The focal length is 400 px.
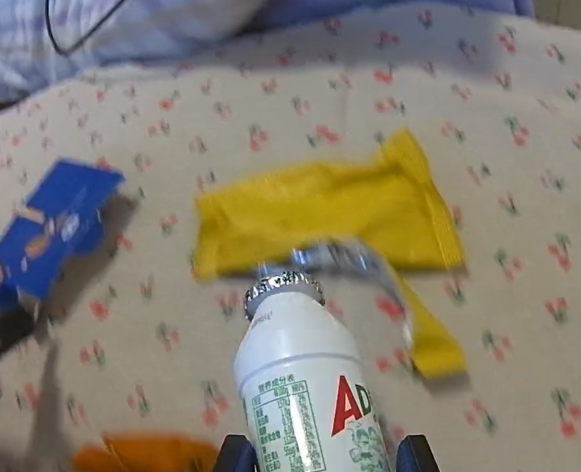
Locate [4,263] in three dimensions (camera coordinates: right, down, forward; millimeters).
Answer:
(-166, 9, 228)

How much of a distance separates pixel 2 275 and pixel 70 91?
22.7cm

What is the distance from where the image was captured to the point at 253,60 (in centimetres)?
32.0

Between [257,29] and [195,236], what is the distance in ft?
0.612

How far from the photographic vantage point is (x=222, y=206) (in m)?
0.230

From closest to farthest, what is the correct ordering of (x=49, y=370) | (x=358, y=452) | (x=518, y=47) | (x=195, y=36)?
1. (x=358, y=452)
2. (x=49, y=370)
3. (x=518, y=47)
4. (x=195, y=36)

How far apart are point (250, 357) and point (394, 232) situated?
105mm

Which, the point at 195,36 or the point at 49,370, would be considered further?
the point at 195,36

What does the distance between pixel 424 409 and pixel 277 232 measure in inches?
3.96

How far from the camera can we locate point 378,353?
0.181m

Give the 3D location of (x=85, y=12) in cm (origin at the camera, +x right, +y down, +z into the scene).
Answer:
(-20.8, -23.5, 39.4)

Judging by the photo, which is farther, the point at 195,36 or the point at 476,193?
the point at 195,36

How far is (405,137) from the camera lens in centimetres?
22.0

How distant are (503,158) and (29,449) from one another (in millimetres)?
295

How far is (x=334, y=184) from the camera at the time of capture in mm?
221

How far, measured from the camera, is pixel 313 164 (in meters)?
0.232

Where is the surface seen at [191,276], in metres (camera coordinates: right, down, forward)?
(-0.050, 0.019, 0.225)

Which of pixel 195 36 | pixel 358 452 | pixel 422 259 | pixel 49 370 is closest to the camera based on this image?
pixel 358 452

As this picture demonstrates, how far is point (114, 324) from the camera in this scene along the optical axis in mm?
221

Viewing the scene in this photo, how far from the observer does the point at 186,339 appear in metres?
0.205

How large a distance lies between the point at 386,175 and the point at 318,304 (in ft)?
0.355

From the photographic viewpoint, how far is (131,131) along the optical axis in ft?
1.019
